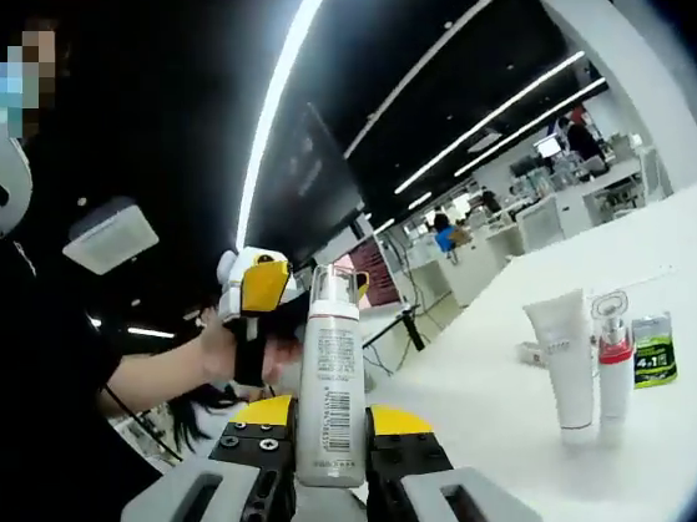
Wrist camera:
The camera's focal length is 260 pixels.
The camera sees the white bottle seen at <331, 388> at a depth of 10 centimeters.
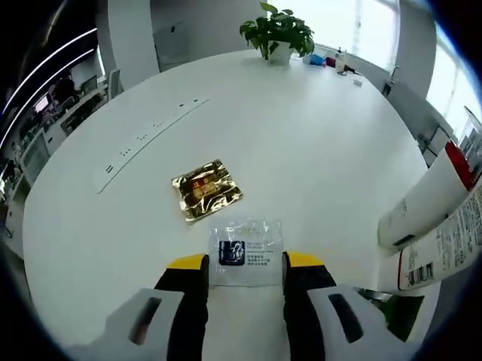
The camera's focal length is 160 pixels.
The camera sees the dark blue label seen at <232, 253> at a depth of 13 centimeters.
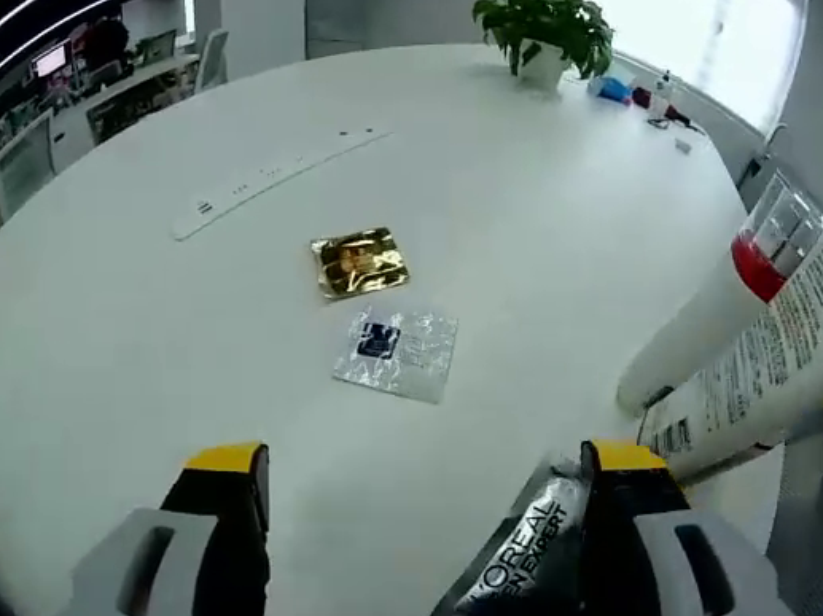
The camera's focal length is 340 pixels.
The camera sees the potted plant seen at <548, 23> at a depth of 56 centimeters.
